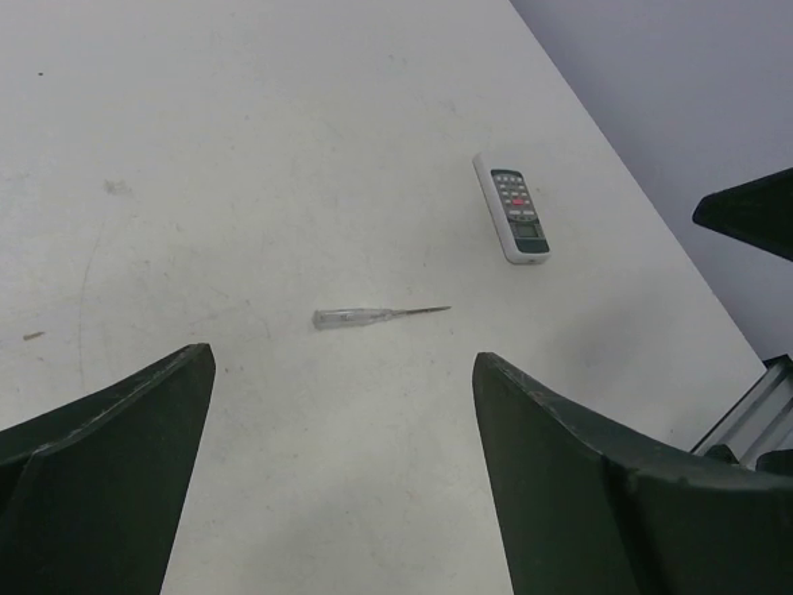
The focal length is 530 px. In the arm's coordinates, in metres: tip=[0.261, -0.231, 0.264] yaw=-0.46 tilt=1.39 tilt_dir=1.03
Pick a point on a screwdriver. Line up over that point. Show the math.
Screwdriver: at (375, 317)
Going straight down, the gripper lands at: (203, 485)
Error right in the picture ≈ 0.122 m
Error up in the picture ≈ 0.145 m
Picture right, in the arm's axes = (cos(yaw), sin(yaw)) = (cos(-0.46), sin(-0.46)) = (0.896, -0.444)
Picture up, in the arm's axes = (-sin(yaw), cos(yaw)) = (0.444, 0.896)
Move = error right * picture right + error up * picture up = 0.122 * (0.896, -0.444) + 0.145 * (0.444, 0.896) = (0.174, 0.076) m
Goal = tip + move = (0.261, -0.231) + (0.174, 0.076) = (0.435, -0.155) m
Distance to move = sqrt(0.174^2 + 0.076^2) = 0.190 m
Lined up to begin with (within 0.02 m)? 0.190 >= 0.02, so no
